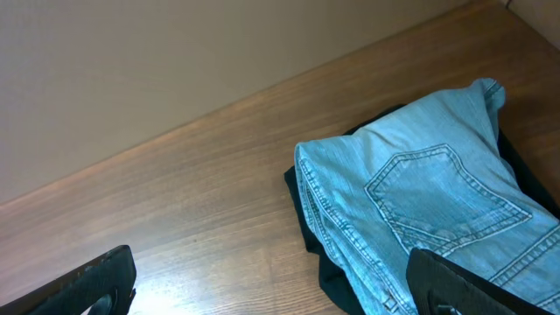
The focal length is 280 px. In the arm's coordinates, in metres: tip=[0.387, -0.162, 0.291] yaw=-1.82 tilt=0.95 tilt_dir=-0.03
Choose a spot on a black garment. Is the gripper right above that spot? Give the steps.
Black garment: pixel (337, 271)
Spot straight below the gripper: (344, 294)
Offset right in the picture ≈ -0.006 m
Offset up in the picture ≈ 0.022 m
Picture right, in the arm's axes = (cos(yaw), sin(yaw)) = (cos(-1.82), sin(-1.82)) = (-0.247, -0.969)
Picture up, in the arm's axes = (-sin(yaw), cos(yaw)) = (0.969, -0.247)
Move = offset right · picture right + offset up · picture up = -0.006 · (-0.247, -0.969) + 0.022 · (0.969, -0.247) = (0.023, 0.000) m
Target = tip + move = (0.387, -0.162) + (0.023, 0.000) = (0.410, -0.162) m
Distance to move = √(0.023² + 0.000²) = 0.023 m
Lined up (within 0.02 m)? 0.023 ≥ 0.02, so no
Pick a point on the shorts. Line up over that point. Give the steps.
Shorts: pixel (420, 187)
Spot straight below the gripper: (344, 294)
Offset right in the picture ≈ 0.098 m
Offset up in the picture ≈ 0.111 m
Picture right, in the arm's axes = (cos(yaw), sin(yaw)) = (cos(-1.82), sin(-1.82)) = (-0.247, -0.969)
Picture up, in the arm's axes = (-sin(yaw), cos(yaw)) = (0.969, -0.247)
Move = offset right · picture right + offset up · picture up = 0.098 · (-0.247, -0.969) + 0.111 · (0.969, -0.247) = (0.083, -0.122) m
Target = tip + move = (0.387, -0.162) + (0.083, -0.122) = (0.470, -0.284) m
Distance to move = √(0.083² + (-0.122)²) = 0.148 m
Lined up before the move (within 0.02 m)? 0.148 ≥ 0.02, so no
